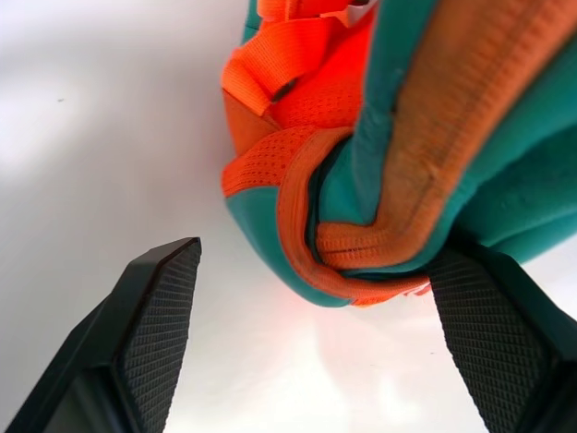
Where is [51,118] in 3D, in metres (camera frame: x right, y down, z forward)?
(-0.112, -0.046, 0.168)

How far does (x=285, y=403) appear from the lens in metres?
0.145

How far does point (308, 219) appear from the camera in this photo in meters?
0.091

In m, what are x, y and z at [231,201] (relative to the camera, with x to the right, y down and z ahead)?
(-0.018, -0.005, 0.117)

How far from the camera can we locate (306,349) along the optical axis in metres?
0.150

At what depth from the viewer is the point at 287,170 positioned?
0.094m

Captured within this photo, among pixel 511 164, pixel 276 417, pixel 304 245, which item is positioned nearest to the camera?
pixel 511 164

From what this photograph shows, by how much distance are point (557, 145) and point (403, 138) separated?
0.085 ft

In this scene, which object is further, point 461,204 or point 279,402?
point 279,402

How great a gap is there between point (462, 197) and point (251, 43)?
109 mm

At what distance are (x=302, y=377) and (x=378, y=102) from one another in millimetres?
120

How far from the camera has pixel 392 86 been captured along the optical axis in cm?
6.3

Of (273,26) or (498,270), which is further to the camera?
(273,26)

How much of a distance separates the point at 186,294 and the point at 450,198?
0.064 meters

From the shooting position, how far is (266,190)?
0.103 metres

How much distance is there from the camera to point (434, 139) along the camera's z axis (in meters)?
0.061

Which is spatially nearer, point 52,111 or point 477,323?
point 477,323

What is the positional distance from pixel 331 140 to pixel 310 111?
0.139ft

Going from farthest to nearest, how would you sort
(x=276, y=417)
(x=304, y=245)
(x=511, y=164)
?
(x=276, y=417) → (x=304, y=245) → (x=511, y=164)

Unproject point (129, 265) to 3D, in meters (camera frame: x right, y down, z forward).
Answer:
(-0.033, 0.010, 0.075)

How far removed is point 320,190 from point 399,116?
0.104ft

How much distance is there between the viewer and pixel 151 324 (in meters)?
0.068

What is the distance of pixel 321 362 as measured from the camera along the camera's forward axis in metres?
0.150
